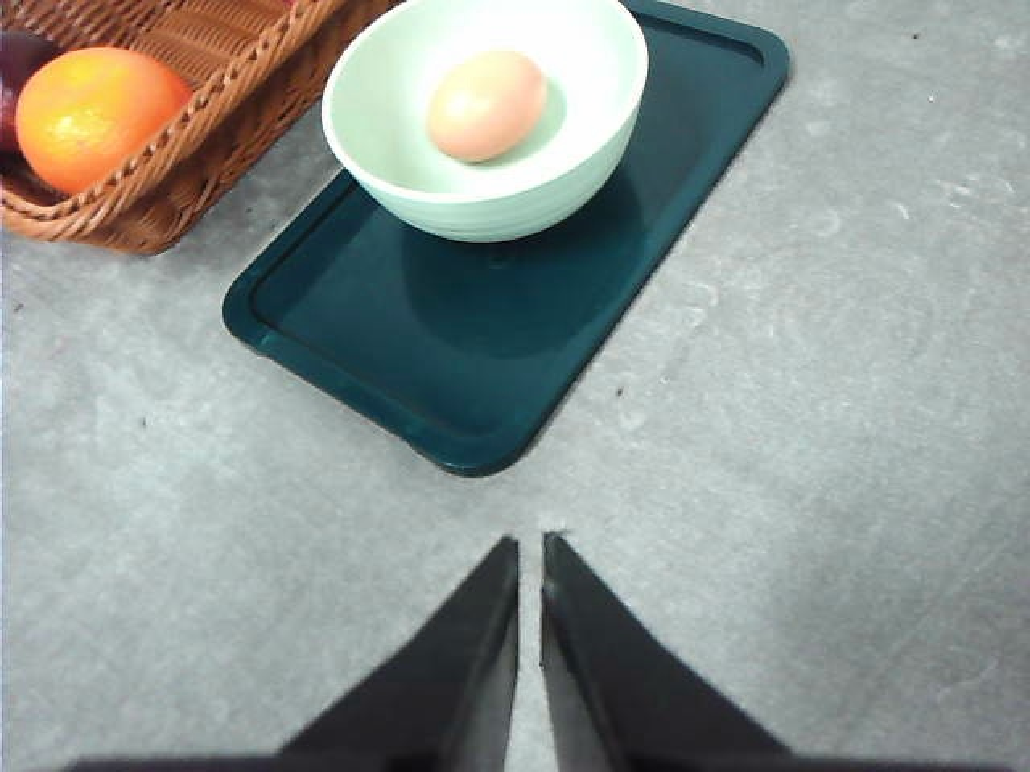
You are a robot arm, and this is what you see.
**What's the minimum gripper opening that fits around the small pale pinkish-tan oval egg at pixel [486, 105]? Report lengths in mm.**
The small pale pinkish-tan oval egg at pixel [486, 105]: about 58 mm.

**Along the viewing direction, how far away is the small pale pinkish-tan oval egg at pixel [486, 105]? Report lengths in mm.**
I'd estimate 321 mm.

